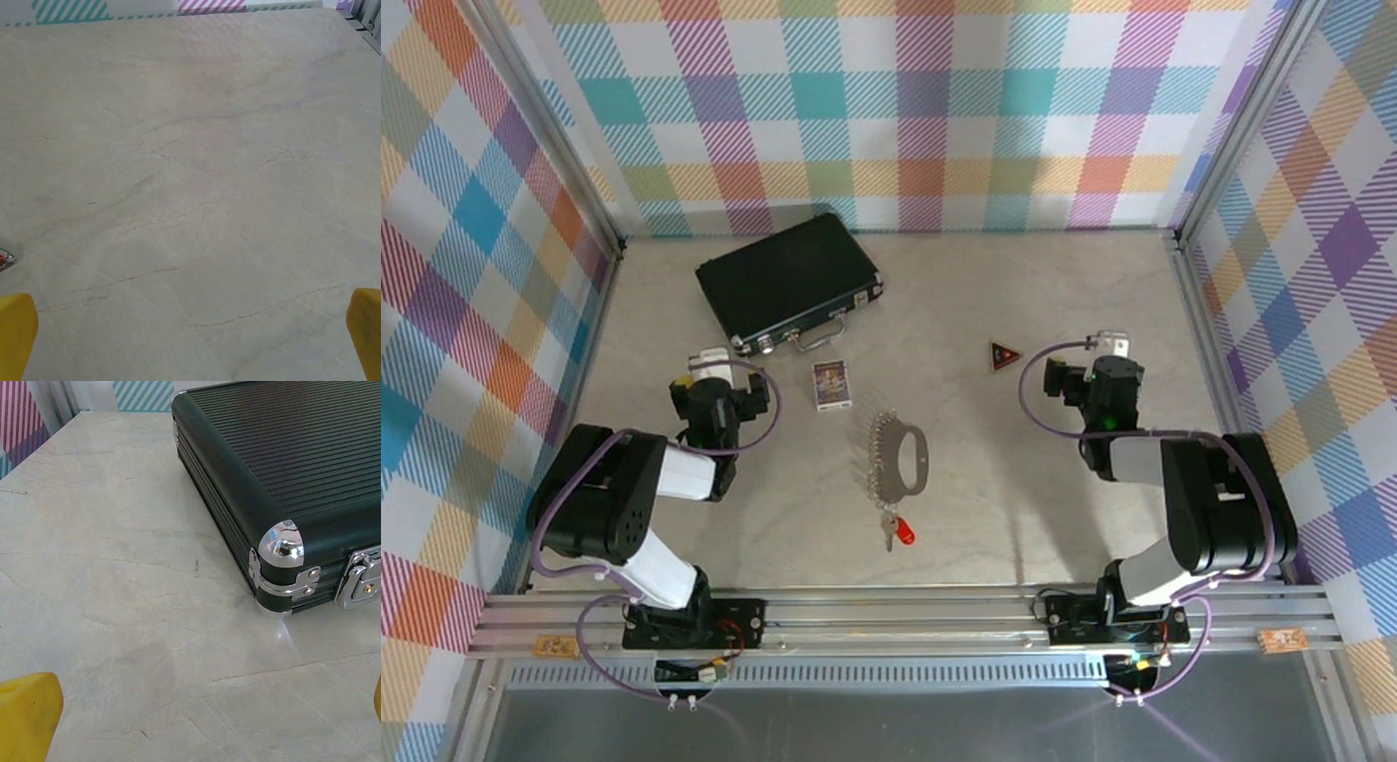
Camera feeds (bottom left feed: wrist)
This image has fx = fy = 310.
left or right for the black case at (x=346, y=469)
Right.
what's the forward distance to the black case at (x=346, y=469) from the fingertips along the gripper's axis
10.6 cm.
